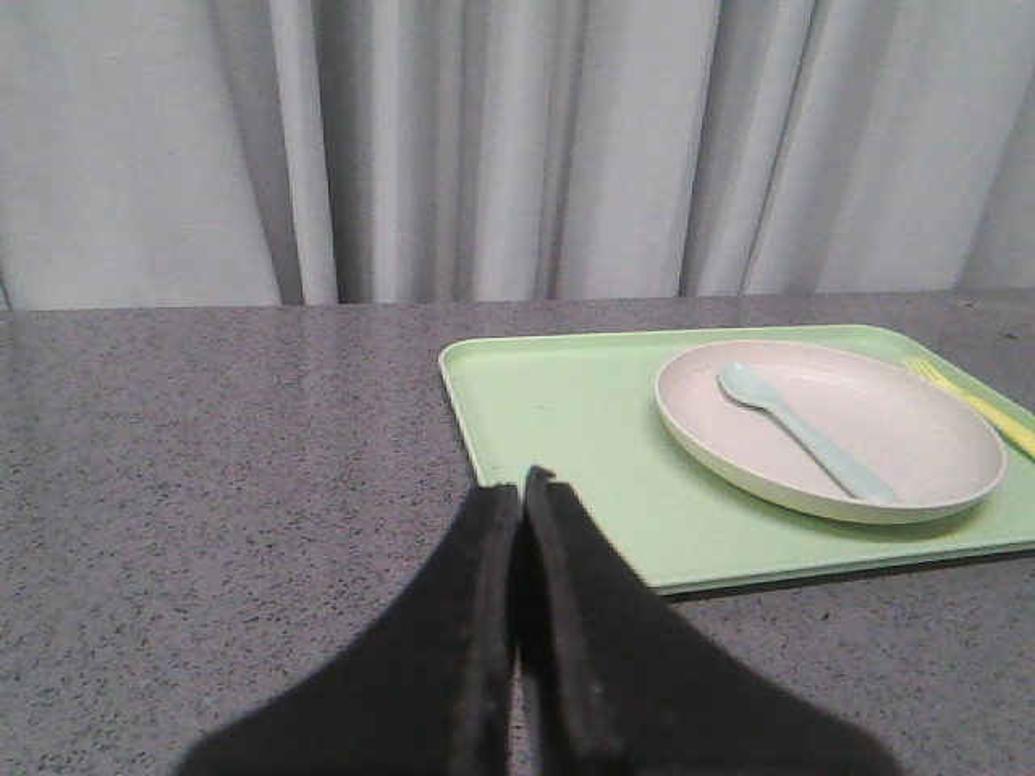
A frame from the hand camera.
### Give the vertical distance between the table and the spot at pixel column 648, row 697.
Its height is 20.4 cm.

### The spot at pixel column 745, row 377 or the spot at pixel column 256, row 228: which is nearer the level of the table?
It's the spot at pixel column 745, row 377.

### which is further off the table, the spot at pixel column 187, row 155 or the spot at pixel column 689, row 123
The spot at pixel column 689, row 123 is higher.

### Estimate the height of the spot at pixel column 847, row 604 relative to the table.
Its height is 0.0 cm.

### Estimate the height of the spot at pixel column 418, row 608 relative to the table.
Its height is 19.7 cm.

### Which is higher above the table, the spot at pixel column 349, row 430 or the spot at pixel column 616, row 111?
It's the spot at pixel column 616, row 111.

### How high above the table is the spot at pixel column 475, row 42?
It's 20.5 cm up.

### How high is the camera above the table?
It's 25.6 cm up.

